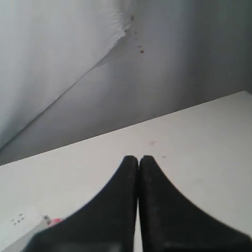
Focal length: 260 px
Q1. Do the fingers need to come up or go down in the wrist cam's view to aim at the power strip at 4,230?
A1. down

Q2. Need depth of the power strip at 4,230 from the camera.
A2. 42.1 cm

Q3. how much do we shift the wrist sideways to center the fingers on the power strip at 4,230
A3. 20.9 cm left

